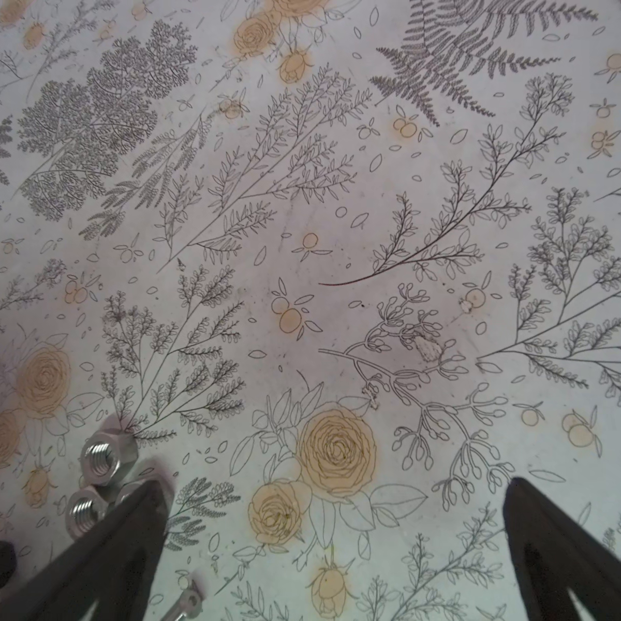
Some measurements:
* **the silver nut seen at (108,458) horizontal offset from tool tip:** left: 0.122m
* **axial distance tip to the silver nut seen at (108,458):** 0.068m
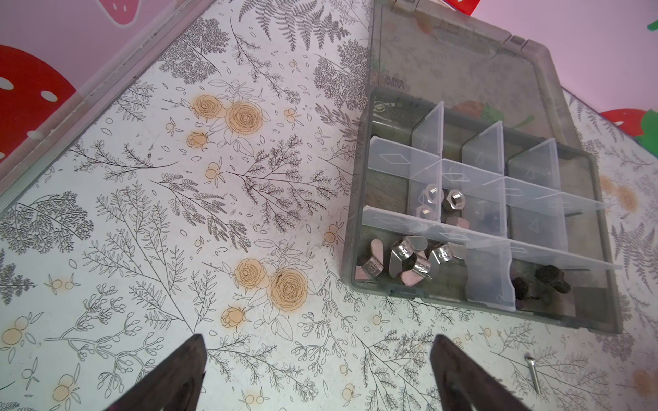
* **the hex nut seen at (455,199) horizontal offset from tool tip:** right: 0.160m
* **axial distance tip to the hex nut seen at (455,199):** 0.190m
